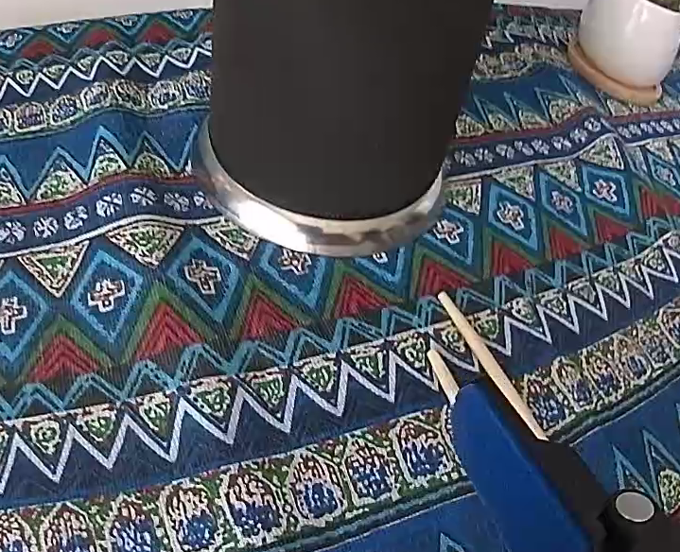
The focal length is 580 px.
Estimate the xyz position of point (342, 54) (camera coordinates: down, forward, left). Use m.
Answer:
(-0.070, 0.177, -0.003)

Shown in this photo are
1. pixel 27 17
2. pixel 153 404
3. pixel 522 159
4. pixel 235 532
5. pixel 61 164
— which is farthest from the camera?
pixel 27 17

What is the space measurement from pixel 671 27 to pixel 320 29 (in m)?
0.31

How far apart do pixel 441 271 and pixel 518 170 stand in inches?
3.63

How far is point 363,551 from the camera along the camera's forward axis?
162mm

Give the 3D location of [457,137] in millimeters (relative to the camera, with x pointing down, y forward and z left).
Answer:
(-73, 304, -65)

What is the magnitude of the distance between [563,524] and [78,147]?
0.25m

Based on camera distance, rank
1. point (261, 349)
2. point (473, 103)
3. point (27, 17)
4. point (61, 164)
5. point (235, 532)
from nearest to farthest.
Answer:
point (235, 532) < point (261, 349) < point (61, 164) < point (473, 103) < point (27, 17)

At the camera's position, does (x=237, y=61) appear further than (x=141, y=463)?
Yes

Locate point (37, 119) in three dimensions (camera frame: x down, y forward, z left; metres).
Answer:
(-0.078, 0.255, 0.150)

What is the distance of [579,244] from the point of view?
0.27 meters

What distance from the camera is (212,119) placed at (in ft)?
0.78

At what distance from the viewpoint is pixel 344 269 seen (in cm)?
23.2

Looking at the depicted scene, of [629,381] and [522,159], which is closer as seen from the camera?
[629,381]

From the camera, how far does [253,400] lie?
0.19m

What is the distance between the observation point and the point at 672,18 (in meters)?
0.33

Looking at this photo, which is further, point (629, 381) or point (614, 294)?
point (614, 294)

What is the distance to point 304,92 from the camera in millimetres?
190

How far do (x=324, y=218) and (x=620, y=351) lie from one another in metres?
0.14

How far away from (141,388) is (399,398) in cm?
8.7

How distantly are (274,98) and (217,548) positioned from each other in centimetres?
14.8

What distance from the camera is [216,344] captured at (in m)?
0.20

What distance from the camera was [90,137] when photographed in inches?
9.71
